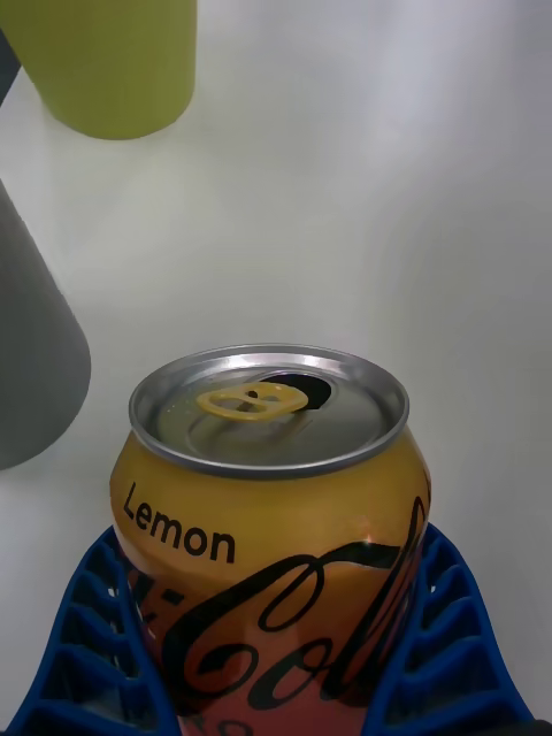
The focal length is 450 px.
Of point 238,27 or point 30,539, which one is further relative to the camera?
point 238,27

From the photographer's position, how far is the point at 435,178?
47.5 centimetres

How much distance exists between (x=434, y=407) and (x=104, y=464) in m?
0.28

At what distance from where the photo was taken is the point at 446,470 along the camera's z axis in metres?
0.38

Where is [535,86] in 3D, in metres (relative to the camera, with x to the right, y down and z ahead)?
(0.309, -0.336, 0.530)

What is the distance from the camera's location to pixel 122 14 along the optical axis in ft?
1.10

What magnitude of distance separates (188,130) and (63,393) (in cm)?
30.5

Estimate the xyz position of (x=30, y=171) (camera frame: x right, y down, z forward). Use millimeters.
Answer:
(-234, -191, 431)

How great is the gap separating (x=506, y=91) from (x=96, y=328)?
1.748 ft

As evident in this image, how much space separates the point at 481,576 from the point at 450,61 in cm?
55.9

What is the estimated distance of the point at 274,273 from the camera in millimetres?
423

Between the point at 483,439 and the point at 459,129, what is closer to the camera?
the point at 483,439

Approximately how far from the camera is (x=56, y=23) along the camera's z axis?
0.33 meters

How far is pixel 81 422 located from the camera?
0.36 metres

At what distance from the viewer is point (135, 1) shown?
332 mm

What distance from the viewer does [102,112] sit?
0.42 meters
